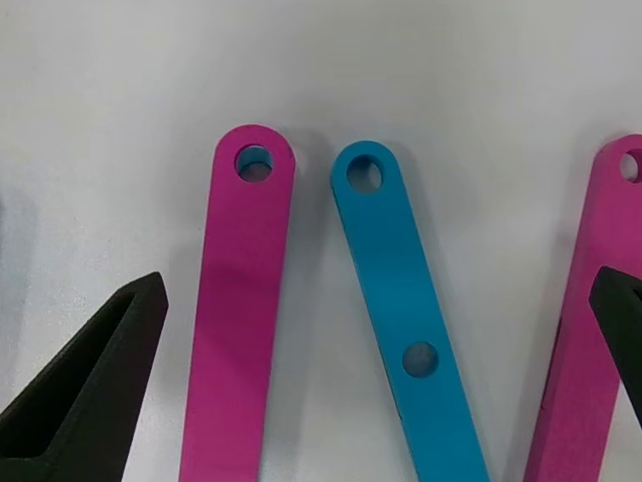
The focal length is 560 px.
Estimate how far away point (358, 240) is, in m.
0.14
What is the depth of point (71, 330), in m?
0.15
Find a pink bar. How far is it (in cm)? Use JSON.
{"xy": [247, 204], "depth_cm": 13.5}
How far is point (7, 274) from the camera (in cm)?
14.4
